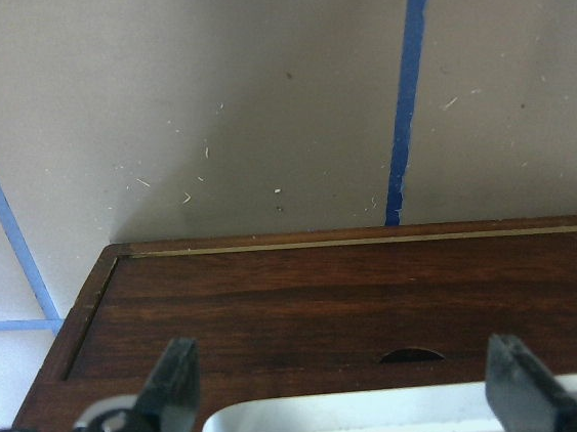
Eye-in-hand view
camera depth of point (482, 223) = 0.30 m
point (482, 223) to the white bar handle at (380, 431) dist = 0.15 m
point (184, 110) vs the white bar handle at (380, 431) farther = point (184, 110)
